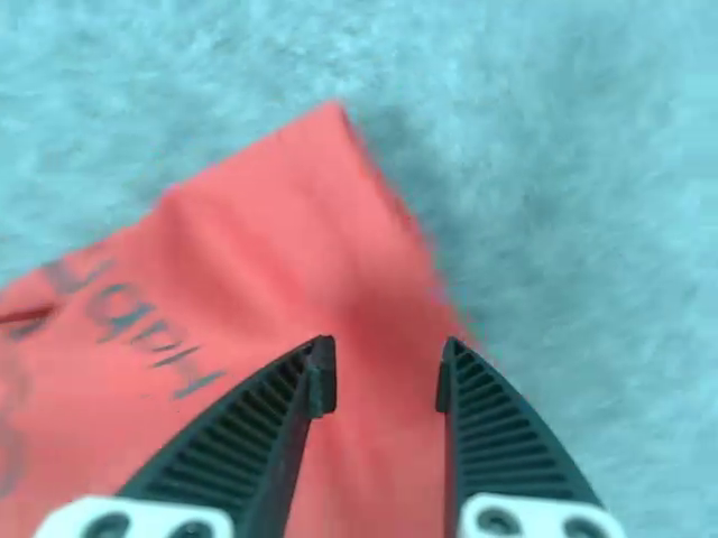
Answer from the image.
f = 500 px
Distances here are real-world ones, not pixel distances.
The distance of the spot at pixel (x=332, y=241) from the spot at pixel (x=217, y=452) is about 9.5 cm.
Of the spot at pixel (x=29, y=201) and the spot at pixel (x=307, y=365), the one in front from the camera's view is the spot at pixel (x=307, y=365).
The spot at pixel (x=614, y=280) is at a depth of 20.4 cm.
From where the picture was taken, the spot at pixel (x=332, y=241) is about 17.3 cm away.
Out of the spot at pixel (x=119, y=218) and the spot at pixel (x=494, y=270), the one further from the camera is the spot at pixel (x=494, y=270).
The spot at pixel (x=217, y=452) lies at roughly 8.8 cm from the camera.
